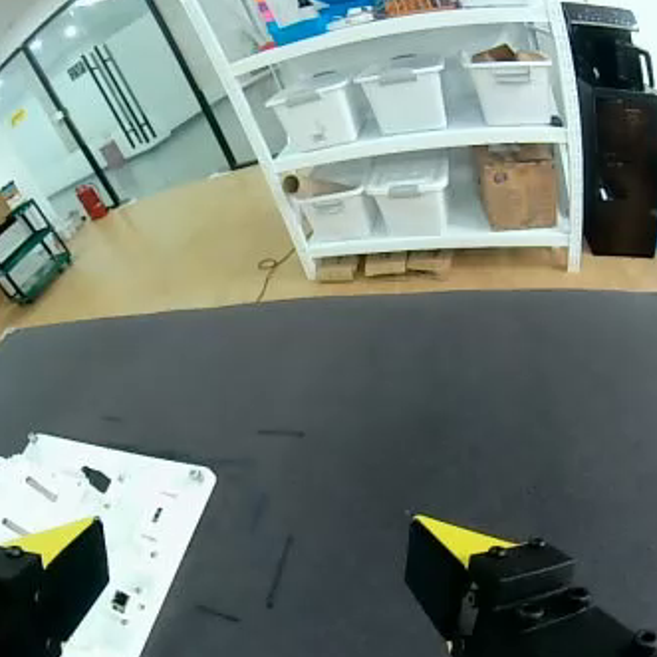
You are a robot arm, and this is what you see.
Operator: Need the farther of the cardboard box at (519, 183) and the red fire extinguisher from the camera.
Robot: the red fire extinguisher
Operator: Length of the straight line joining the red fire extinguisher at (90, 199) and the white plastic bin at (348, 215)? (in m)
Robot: 2.846 metres
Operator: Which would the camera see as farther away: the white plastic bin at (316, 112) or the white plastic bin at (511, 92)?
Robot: the white plastic bin at (316, 112)
